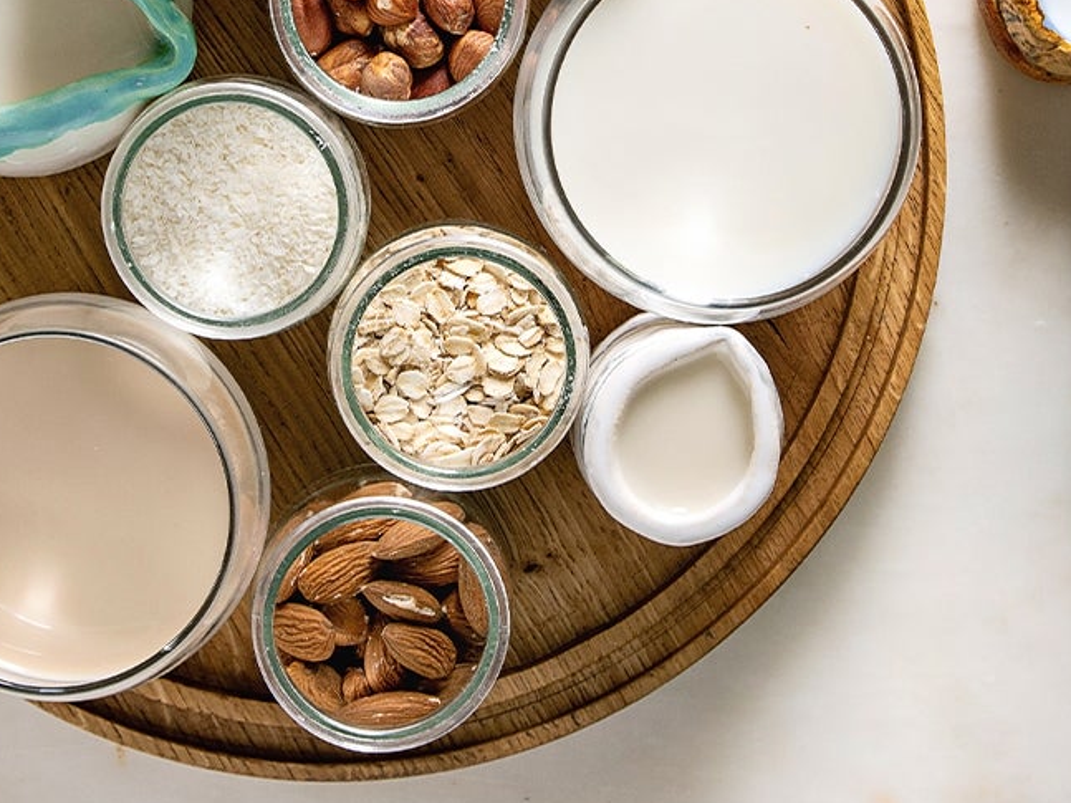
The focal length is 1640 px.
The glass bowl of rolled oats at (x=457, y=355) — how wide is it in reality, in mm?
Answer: 66 mm
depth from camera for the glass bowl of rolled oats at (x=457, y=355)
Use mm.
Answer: 404 mm
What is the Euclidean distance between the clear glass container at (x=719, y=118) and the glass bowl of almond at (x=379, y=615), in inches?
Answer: 6.0 in
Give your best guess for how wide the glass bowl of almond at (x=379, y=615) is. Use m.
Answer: 0.065 m
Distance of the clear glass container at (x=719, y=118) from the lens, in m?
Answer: 0.408 m
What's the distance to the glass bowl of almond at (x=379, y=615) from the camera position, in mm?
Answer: 421 mm
